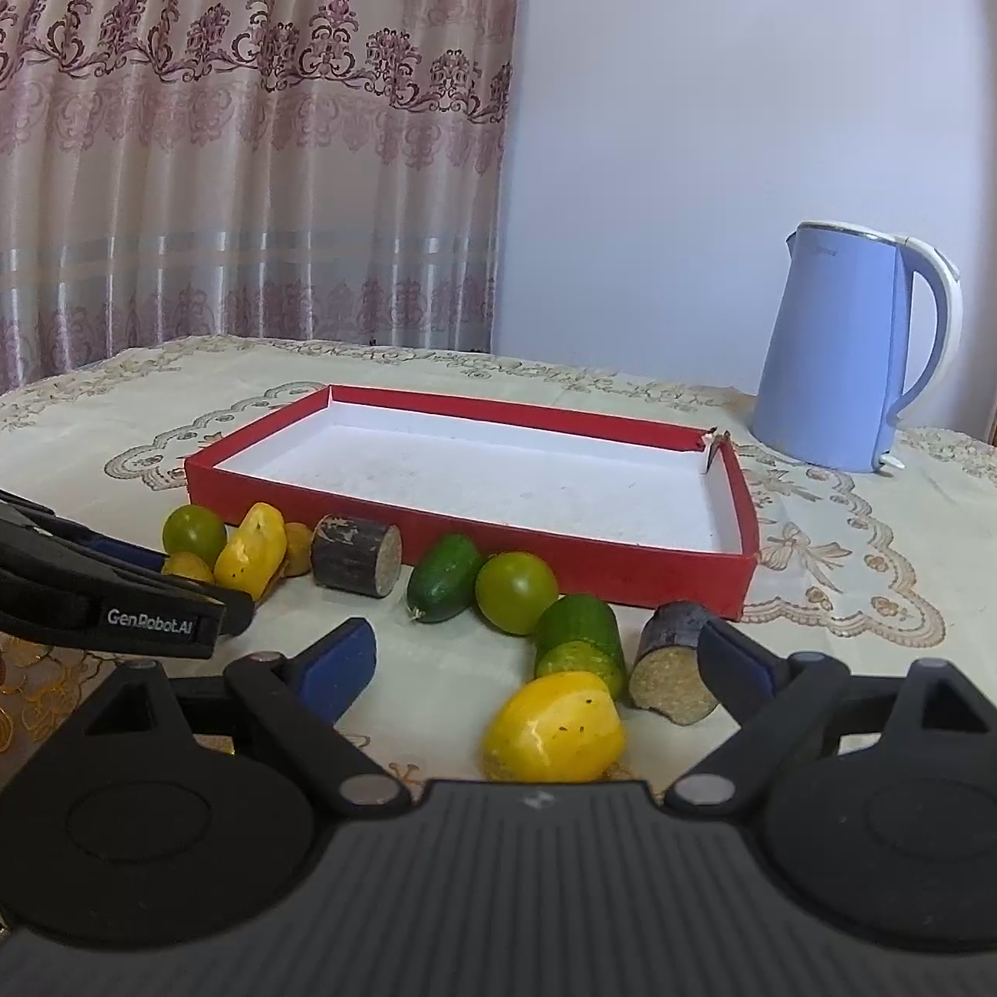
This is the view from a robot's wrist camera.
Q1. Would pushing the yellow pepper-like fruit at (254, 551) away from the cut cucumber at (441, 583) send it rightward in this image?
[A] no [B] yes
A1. [A] no

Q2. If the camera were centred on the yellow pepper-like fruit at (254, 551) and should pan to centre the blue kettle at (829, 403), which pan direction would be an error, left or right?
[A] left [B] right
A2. [A] left

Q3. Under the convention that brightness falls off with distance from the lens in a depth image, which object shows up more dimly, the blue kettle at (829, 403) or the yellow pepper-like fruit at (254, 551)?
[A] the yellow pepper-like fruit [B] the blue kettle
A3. [B] the blue kettle

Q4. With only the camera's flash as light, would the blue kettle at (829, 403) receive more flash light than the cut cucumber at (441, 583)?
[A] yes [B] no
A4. [B] no

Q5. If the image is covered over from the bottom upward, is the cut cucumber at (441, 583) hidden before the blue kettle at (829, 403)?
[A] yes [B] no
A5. [A] yes

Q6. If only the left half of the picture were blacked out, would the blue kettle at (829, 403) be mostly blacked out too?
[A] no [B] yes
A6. [A] no

